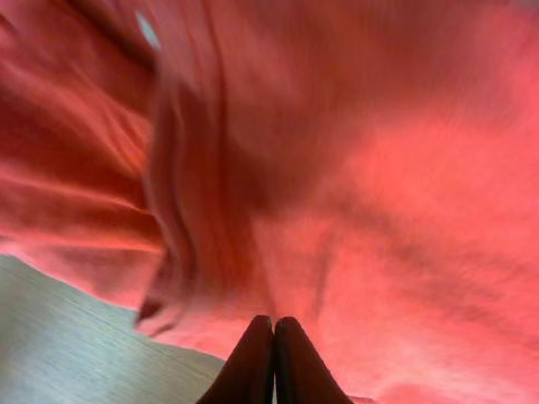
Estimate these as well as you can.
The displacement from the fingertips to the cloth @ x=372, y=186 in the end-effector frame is 30 millimeters to the right, 29 millimeters up and 30 millimeters forward.
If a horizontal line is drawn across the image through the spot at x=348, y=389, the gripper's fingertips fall above it.
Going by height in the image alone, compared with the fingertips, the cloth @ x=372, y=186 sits higher.
